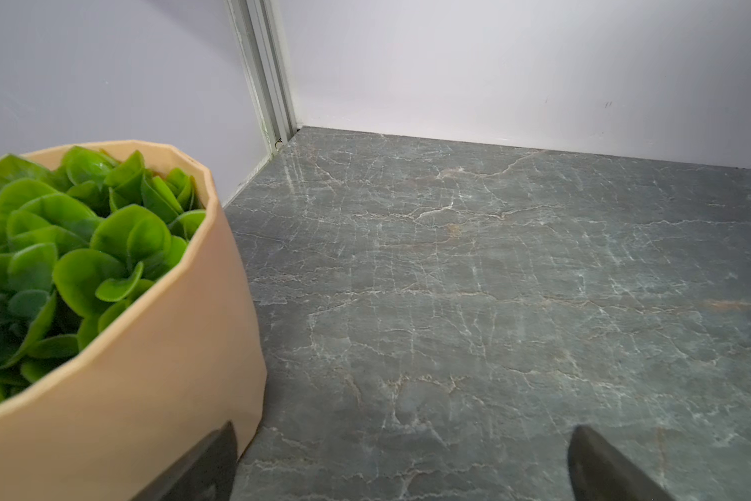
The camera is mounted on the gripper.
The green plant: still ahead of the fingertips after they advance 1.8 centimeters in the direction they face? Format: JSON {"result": true}
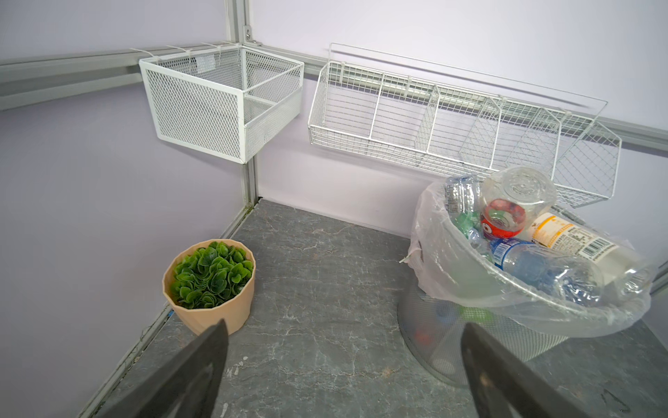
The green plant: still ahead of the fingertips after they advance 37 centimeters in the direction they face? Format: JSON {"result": false}
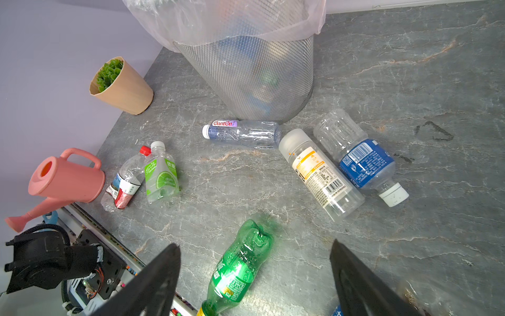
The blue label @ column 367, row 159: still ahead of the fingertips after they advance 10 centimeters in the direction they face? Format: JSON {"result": true}
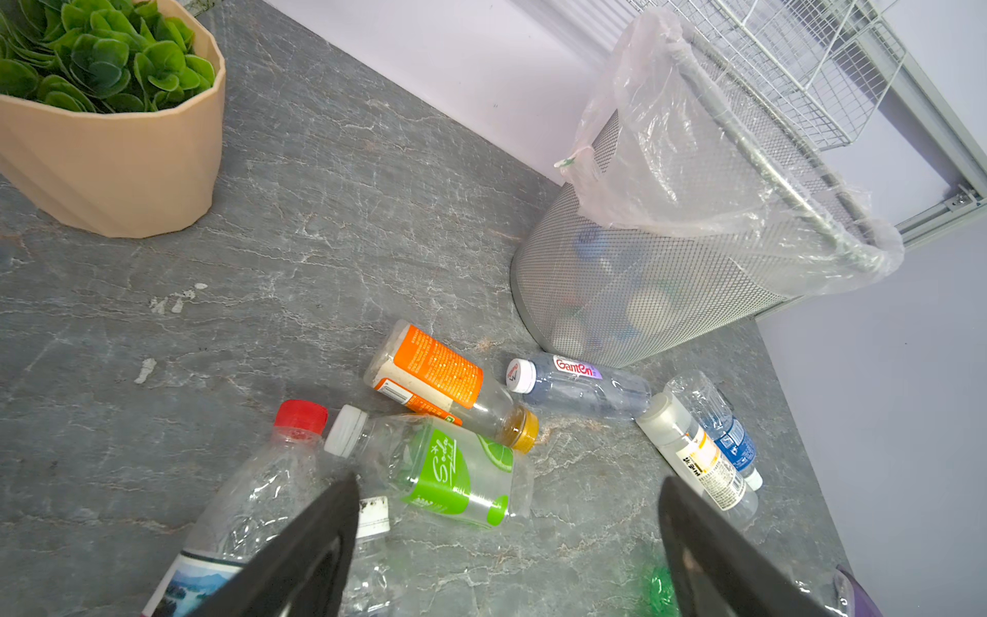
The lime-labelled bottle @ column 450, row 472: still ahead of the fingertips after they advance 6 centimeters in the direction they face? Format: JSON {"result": true}
